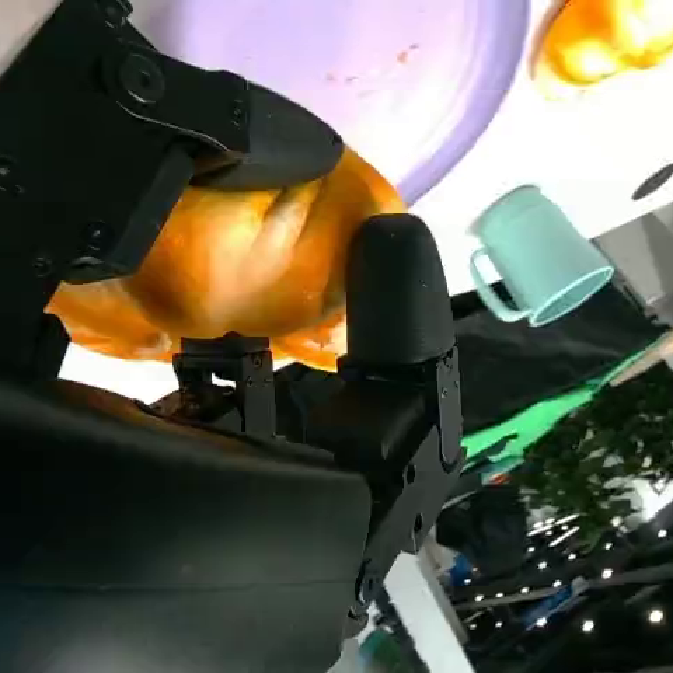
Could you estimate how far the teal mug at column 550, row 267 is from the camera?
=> 42.1 centimetres
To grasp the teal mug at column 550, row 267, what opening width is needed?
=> 10.9 centimetres
